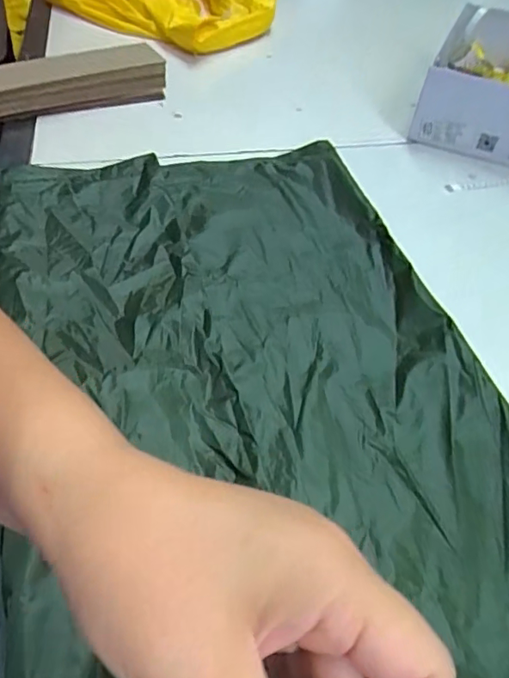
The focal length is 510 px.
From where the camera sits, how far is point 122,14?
109.7 cm

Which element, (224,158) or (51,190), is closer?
(51,190)

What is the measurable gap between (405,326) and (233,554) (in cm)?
50.7

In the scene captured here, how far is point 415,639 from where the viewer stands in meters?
0.133

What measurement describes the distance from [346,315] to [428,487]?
21.7cm

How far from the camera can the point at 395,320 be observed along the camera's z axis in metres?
0.608

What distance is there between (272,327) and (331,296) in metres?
0.093

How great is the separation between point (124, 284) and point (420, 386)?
34.8 centimetres

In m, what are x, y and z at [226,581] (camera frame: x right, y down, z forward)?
(-0.007, 0.060, 0.127)

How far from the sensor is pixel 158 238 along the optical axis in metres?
0.661

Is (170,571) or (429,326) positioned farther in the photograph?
(429,326)

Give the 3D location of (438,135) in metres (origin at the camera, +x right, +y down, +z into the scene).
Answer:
(0.325, -0.362, 0.913)

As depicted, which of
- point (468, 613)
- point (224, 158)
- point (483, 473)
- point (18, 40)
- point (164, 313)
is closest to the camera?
point (468, 613)

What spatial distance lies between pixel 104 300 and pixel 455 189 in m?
0.602

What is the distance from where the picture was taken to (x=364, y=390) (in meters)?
0.544

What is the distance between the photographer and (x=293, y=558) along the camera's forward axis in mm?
132

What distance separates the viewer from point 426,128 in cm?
91.4

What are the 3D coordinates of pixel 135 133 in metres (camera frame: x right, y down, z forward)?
(-0.222, -0.383, 0.947)

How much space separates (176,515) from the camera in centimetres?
13.8

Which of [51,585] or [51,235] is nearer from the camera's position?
[51,585]

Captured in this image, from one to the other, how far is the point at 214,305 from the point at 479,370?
294mm

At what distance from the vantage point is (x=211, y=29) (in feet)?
3.639

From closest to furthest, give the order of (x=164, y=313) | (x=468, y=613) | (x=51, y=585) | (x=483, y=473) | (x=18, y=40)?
(x=51, y=585) < (x=468, y=613) < (x=483, y=473) < (x=164, y=313) < (x=18, y=40)
